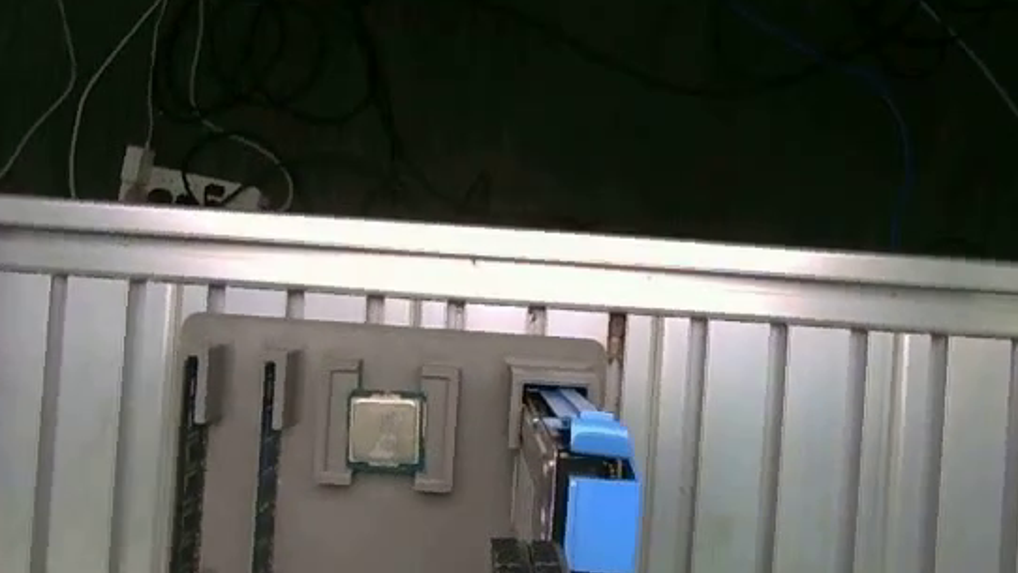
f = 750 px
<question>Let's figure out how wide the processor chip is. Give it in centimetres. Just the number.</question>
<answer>3.4</answer>
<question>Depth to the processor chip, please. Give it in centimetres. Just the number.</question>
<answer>34.8</answer>
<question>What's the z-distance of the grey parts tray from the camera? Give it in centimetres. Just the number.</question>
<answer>35.0</answer>
